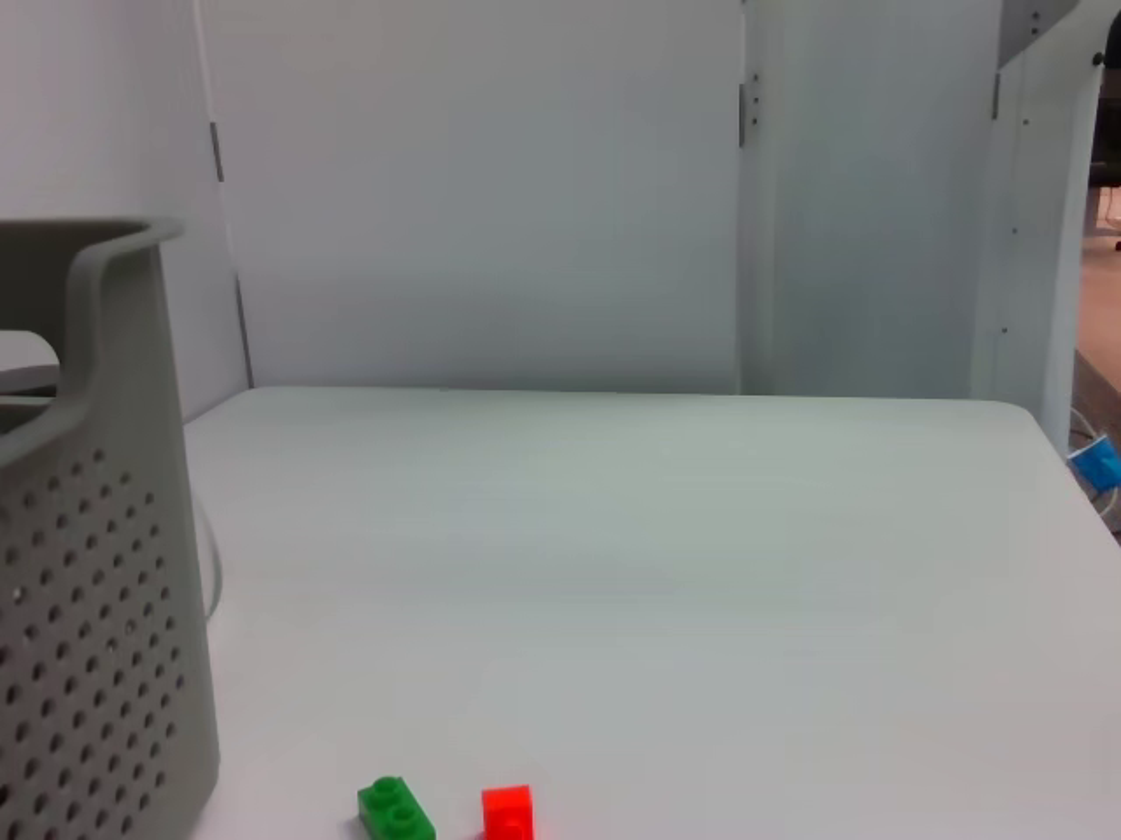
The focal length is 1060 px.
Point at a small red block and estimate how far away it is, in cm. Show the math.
Location: (508, 805)
Endpoints: (484, 815), (532, 812)
Span in the image = √((532 - 484)² + (815 - 812)²) = 48 px
True span ≈ 1.5 cm
Distance from the camera = focal length × true span / span in the image = 1060 × 1.5 / 48 = 33.1 cm
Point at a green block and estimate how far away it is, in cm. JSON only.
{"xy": [391, 812], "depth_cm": 33.9}
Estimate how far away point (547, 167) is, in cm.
78.4
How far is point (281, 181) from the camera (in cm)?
81.5
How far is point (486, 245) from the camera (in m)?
0.809
